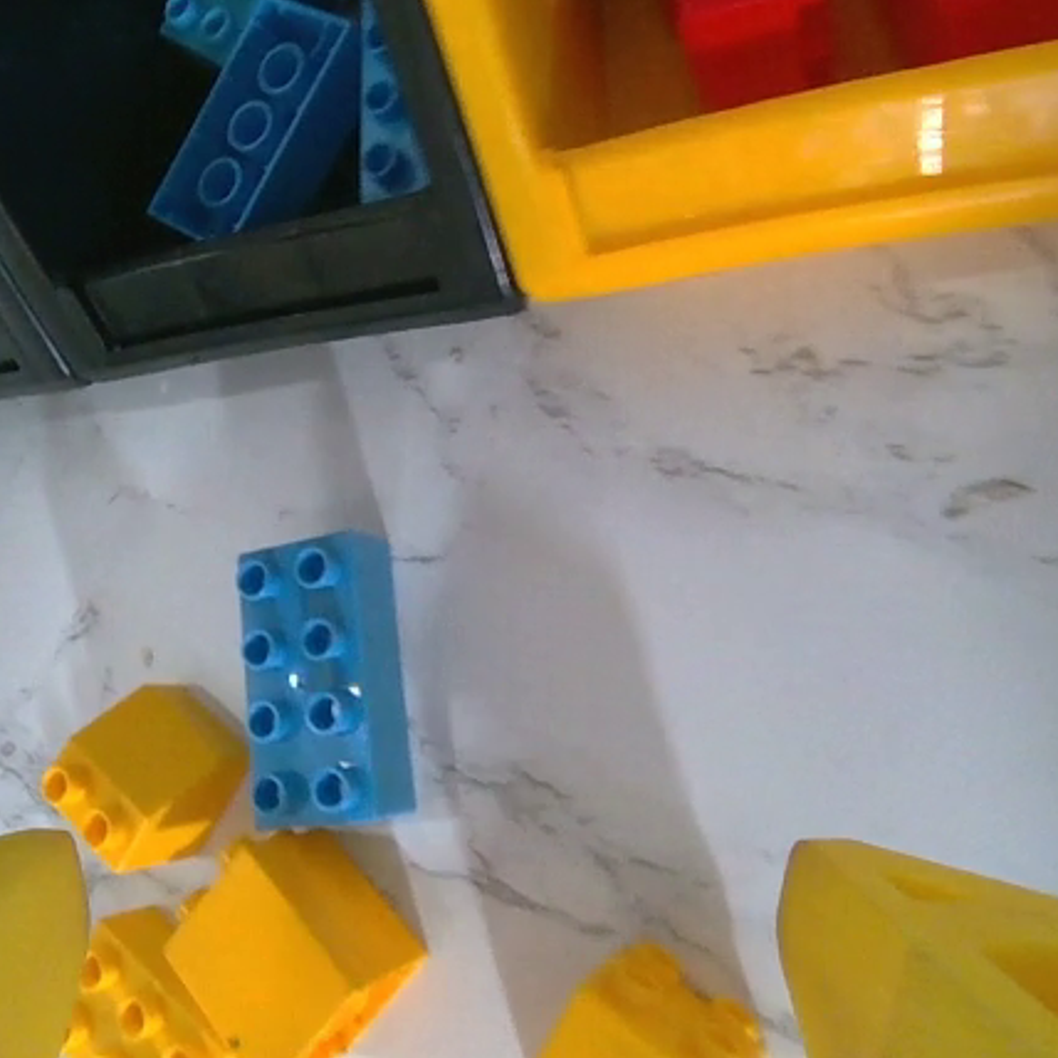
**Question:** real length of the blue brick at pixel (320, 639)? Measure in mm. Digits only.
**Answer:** 60

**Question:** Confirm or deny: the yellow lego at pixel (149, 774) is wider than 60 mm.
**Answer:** no

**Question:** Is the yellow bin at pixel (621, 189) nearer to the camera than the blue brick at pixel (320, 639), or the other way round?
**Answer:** yellow bin

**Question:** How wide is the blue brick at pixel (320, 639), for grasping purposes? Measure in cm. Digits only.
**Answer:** 3.4

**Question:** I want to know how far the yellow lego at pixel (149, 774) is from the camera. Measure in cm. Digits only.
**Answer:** 22.7

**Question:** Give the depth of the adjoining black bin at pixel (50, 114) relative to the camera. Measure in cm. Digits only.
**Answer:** 23.2

